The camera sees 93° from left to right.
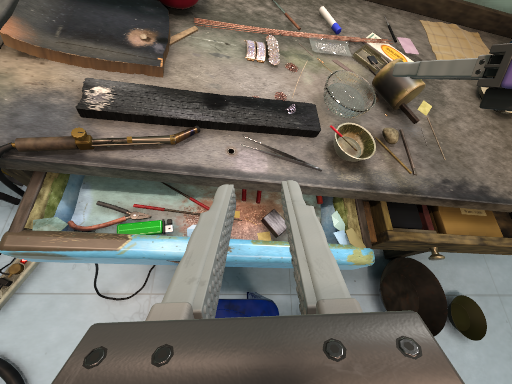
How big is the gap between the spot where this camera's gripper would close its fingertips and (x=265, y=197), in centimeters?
26.7

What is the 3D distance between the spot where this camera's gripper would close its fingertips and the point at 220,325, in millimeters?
115

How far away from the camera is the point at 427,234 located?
0.414m

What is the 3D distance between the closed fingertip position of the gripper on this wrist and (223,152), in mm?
203

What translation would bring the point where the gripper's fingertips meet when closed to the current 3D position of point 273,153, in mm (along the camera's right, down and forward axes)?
(25, -60, 206)

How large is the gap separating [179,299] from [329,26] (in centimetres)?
65.8

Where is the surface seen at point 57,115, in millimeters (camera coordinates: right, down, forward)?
(-267, -103, 326)

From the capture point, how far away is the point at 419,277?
1141mm

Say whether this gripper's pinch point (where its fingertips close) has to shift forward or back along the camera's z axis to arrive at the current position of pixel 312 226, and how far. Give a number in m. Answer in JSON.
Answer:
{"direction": "back", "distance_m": 0.058}

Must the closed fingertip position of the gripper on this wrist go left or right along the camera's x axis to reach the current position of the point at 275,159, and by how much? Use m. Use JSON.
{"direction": "right", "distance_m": 0.028}

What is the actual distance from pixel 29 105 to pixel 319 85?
1.488 feet

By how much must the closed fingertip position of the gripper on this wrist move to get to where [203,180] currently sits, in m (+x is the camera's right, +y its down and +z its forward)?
(-0.076, -0.017, 0.177)

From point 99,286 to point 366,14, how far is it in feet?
3.958

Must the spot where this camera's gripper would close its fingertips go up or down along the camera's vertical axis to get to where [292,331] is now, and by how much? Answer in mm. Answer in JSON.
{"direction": "down", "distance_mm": 31}

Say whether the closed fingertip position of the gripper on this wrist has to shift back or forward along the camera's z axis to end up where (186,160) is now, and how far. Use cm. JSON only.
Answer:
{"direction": "forward", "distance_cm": 17.0}

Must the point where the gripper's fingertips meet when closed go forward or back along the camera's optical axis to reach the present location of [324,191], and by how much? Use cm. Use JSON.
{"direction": "forward", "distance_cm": 21.2}

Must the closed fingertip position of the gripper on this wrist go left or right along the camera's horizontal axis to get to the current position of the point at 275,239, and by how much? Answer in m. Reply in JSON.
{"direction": "right", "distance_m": 0.031}

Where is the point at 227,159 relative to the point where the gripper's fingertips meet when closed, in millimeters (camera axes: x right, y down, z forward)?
(-43, -48, 185)

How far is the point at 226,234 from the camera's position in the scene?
0.414 ft

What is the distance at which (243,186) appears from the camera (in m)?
0.363
